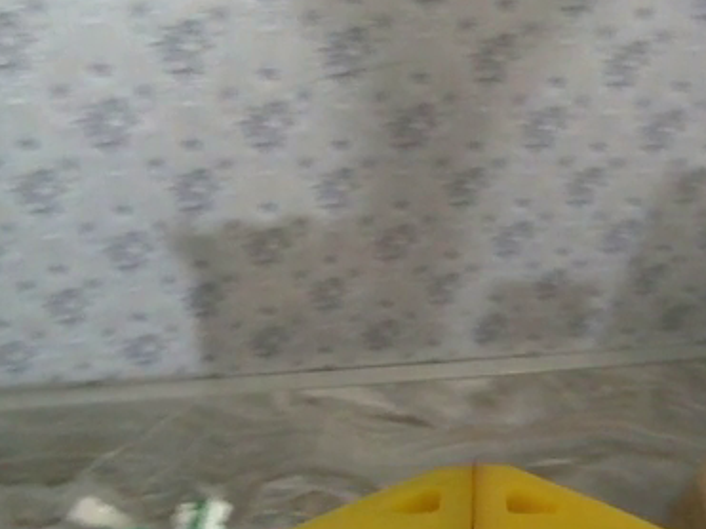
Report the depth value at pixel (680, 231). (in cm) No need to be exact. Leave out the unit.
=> 74
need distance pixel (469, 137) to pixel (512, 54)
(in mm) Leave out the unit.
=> 83
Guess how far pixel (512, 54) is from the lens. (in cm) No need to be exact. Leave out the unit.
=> 57
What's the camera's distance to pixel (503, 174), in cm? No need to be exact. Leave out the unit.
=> 66
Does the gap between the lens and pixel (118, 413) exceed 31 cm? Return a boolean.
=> True
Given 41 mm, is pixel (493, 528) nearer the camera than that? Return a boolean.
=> False
